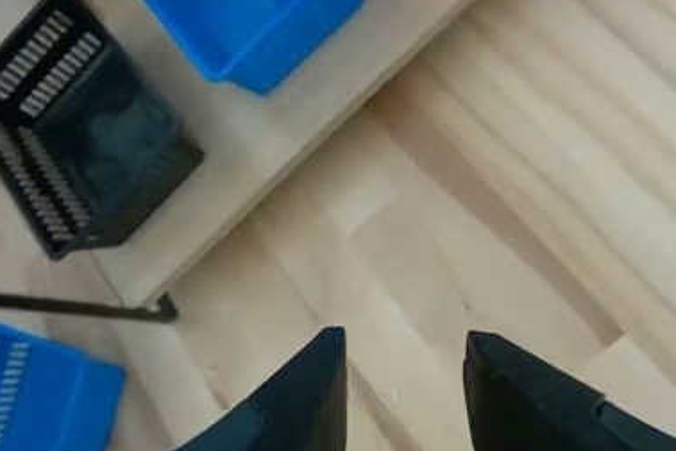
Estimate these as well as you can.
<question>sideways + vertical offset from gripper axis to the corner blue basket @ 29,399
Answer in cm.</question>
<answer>25.9 cm to the left and 20.2 cm down</answer>
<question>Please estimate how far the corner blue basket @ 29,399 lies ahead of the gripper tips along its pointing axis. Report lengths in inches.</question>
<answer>10.8 in</answer>
